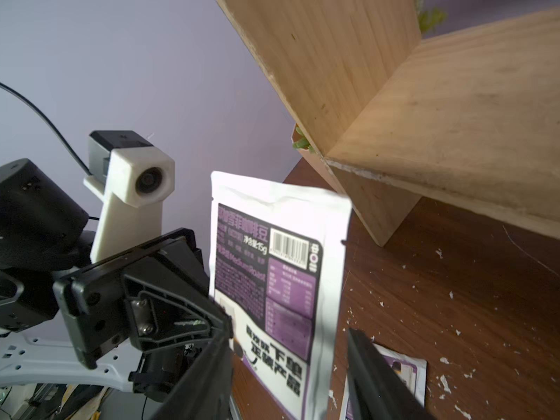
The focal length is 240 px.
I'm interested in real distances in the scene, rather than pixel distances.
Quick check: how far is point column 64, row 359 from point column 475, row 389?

Somewhere around 55.3 centimetres.

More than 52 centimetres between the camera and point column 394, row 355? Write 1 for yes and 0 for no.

0

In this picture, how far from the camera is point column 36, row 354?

Roughly 33.7 centimetres.

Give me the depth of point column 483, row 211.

Point column 483, row 211 sits about 17.3 centimetres away.

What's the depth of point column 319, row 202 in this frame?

10.2 centimetres.

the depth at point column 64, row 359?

Its depth is about 35.0 centimetres.

